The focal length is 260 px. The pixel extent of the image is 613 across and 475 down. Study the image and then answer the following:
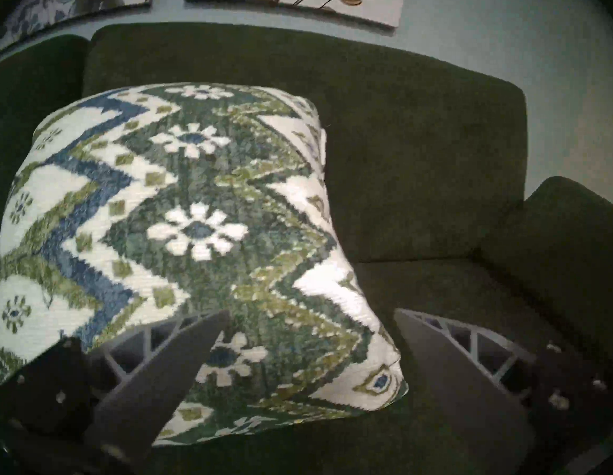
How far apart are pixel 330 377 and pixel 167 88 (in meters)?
0.303

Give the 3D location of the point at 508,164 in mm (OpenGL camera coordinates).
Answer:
(470, 172, -535)

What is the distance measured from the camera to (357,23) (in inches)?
26.59

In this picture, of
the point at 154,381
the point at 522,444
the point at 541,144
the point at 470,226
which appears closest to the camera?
the point at 522,444

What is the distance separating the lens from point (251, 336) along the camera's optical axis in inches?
6.41

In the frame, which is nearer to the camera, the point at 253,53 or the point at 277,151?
the point at 277,151

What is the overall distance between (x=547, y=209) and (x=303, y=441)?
61.5cm

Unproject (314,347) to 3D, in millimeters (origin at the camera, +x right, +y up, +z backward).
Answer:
(6, -77, -174)

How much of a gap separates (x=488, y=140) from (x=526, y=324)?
387 millimetres

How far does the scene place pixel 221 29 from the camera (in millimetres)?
392

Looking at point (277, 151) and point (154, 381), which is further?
point (277, 151)

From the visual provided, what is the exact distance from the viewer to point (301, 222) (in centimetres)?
20.8

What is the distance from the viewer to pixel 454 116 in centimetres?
48.3

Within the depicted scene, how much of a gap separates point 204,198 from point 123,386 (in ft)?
0.466

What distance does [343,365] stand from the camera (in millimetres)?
181

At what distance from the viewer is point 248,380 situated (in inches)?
6.39

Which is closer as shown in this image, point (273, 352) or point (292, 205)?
point (273, 352)

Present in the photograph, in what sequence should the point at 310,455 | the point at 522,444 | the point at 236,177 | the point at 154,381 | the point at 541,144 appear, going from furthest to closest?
the point at 541,144 > the point at 310,455 > the point at 236,177 > the point at 154,381 > the point at 522,444

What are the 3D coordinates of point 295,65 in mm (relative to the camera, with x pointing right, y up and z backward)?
(-19, 289, -410)

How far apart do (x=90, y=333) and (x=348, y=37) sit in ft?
2.935

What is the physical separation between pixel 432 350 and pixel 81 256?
20.5 centimetres

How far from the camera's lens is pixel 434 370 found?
81mm

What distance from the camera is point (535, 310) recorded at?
1.388 feet
